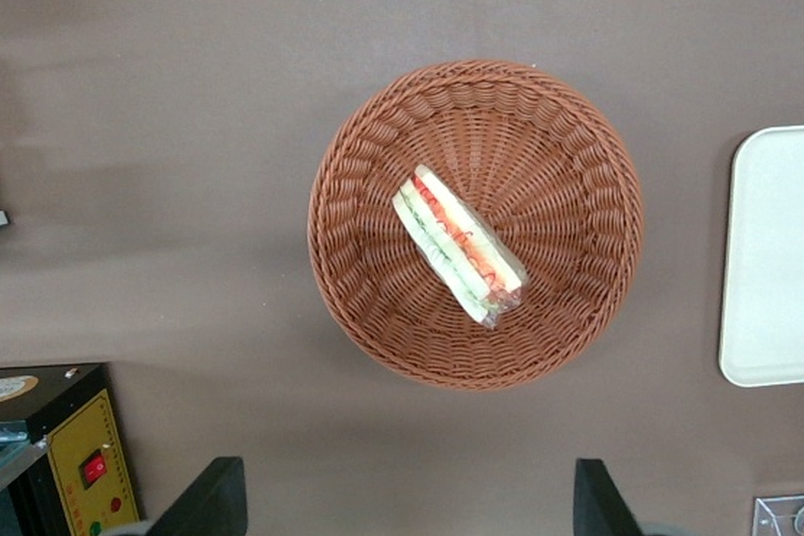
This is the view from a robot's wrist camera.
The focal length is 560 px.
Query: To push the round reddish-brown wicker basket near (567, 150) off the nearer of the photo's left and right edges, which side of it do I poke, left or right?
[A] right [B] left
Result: B
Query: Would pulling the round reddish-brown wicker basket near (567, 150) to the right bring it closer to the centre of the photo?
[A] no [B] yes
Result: A
